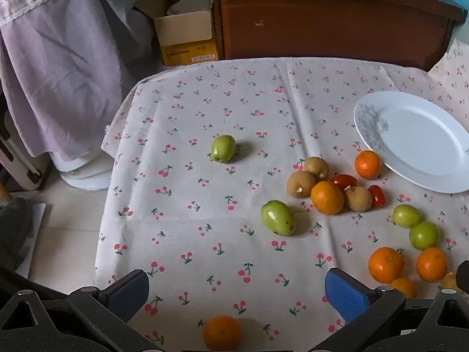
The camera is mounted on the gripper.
Moving sideways, through which edge could the white plate near x=417, y=139 leave the frame after the shorter trip: left or right? -> Right.
Which side of the white plate near x=417, y=139 would you tap to send it away from the middle of the picture, left or right? -> Left.
